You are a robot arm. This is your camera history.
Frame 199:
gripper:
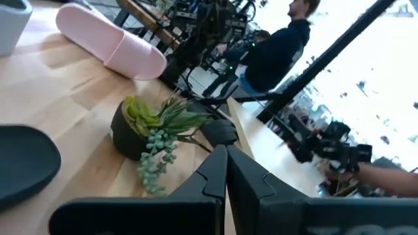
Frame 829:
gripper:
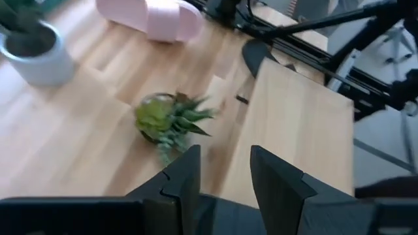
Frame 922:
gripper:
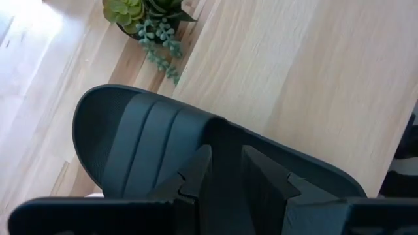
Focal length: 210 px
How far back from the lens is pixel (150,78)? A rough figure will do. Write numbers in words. thirty-six centimetres
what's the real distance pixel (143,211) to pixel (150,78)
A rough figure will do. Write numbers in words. thirty-five centimetres
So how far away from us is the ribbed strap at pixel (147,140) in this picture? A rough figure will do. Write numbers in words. fourteen centimetres
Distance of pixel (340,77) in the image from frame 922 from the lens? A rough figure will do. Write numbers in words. nineteen centimetres
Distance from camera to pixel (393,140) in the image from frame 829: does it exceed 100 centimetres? yes
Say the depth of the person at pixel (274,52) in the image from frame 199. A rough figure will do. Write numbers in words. one hundred eighty-one centimetres
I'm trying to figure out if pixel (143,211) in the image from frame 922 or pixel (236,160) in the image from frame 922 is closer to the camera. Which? pixel (143,211) in the image from frame 922
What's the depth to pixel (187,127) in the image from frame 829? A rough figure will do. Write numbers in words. thirty-eight centimetres
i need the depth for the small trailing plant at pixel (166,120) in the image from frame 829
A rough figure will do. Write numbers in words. thirty-seven centimetres
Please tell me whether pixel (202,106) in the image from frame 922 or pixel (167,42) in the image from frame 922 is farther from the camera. pixel (167,42) in the image from frame 922
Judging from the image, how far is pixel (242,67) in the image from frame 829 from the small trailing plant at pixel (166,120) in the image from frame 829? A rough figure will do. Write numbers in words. thirty-one centimetres
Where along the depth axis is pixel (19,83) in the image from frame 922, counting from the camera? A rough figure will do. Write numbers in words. thirty-eight centimetres
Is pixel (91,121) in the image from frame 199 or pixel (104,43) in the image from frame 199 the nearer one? pixel (91,121) in the image from frame 199
